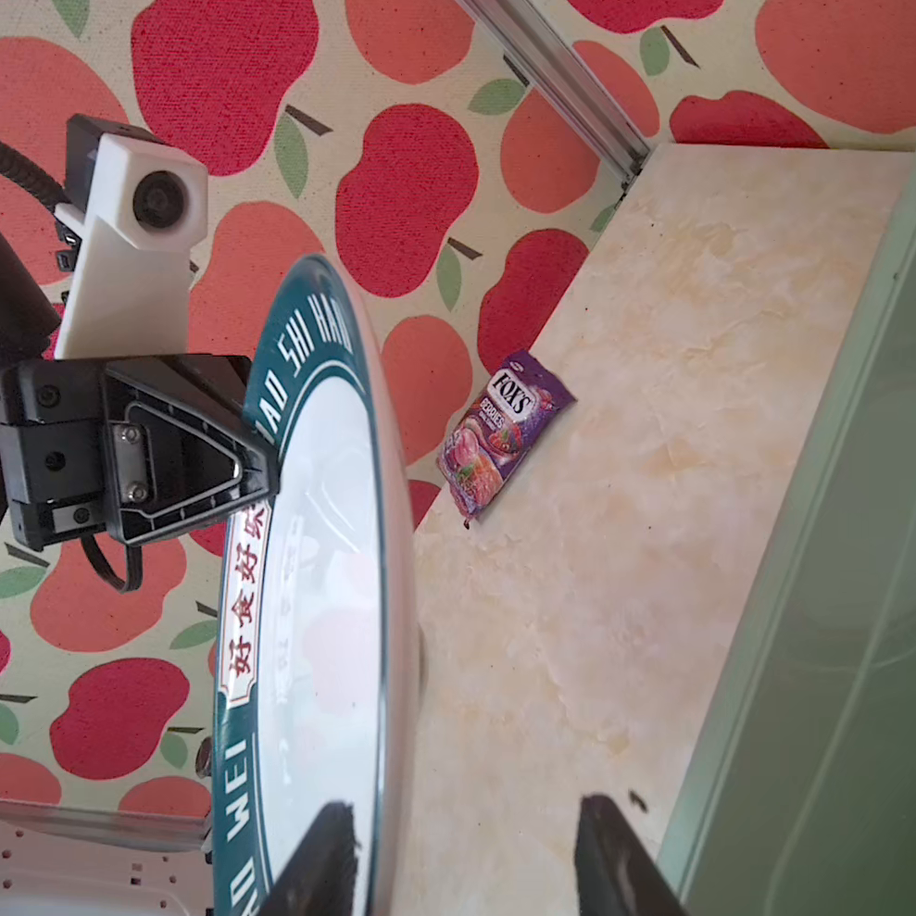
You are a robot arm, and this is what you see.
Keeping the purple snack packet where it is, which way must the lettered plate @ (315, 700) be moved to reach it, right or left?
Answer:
right
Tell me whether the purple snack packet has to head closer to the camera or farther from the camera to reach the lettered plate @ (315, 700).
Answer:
closer
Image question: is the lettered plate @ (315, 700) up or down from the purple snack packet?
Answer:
down
